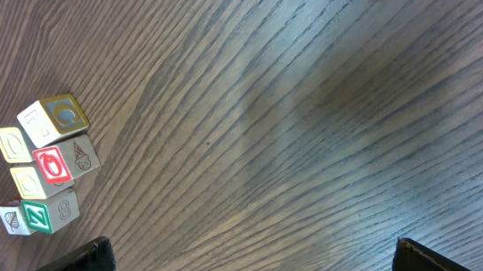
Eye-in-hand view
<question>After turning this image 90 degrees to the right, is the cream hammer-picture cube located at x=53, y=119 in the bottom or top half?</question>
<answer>top</answer>
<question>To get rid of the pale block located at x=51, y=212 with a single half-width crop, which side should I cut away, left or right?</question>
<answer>left</answer>
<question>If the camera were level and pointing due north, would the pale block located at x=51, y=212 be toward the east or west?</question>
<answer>west</answer>
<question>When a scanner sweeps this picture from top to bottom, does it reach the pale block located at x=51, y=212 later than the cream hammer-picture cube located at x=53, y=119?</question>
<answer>yes</answer>
